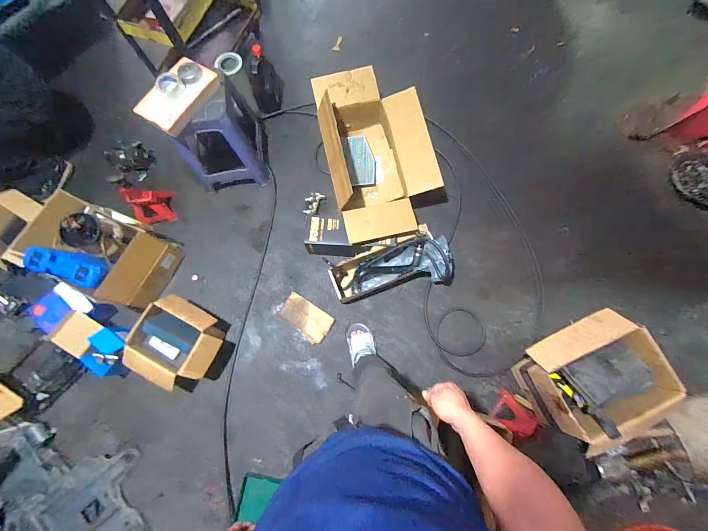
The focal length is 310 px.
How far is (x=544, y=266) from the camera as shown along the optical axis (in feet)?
5.155

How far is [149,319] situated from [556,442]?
6.421 ft

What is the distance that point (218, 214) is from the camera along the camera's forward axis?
1.716 m

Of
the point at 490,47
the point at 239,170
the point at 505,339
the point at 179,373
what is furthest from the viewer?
the point at 490,47

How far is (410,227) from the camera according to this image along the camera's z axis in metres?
1.444

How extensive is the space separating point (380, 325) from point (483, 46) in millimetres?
1978

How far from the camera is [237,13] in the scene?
1872mm

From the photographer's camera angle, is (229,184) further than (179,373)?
Yes

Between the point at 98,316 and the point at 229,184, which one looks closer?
the point at 98,316

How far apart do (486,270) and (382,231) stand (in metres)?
0.585

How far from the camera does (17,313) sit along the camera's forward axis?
1546 millimetres

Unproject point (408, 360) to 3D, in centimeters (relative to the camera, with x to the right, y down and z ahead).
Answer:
(26.3, 46.1, 148.0)

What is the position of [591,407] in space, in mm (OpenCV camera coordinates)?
(891, 534, 1148)

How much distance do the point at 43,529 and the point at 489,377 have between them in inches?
80.07

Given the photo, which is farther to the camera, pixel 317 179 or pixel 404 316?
pixel 317 179

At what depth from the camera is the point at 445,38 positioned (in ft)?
6.810

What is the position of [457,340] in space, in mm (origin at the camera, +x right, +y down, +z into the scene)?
(506, 369, 1499)

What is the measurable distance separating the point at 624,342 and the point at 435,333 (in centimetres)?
74.1

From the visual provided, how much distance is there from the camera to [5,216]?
159.6 cm

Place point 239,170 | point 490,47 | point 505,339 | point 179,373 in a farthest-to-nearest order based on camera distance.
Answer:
point 490,47, point 239,170, point 505,339, point 179,373

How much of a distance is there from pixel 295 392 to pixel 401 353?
0.536 meters

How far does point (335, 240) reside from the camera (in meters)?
1.468

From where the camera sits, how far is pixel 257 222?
67.02 inches
